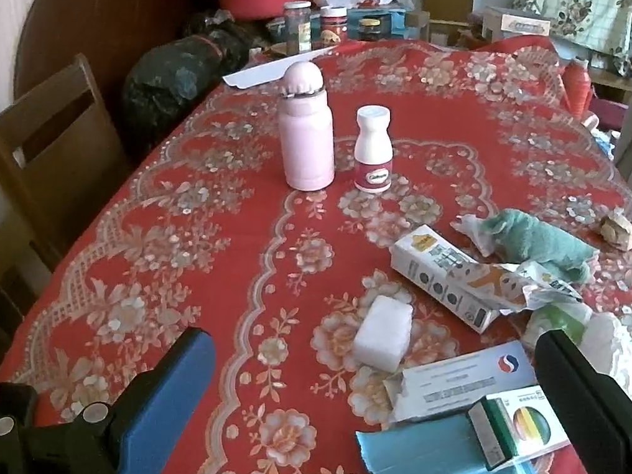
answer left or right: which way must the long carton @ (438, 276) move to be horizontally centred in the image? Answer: left
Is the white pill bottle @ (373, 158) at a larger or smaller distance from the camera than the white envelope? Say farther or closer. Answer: farther
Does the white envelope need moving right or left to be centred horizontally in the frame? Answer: left
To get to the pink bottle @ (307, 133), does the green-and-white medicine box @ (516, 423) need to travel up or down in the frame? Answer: up
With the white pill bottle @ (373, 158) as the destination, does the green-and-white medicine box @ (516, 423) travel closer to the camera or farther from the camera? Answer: farther
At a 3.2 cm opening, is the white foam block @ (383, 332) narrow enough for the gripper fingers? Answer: no
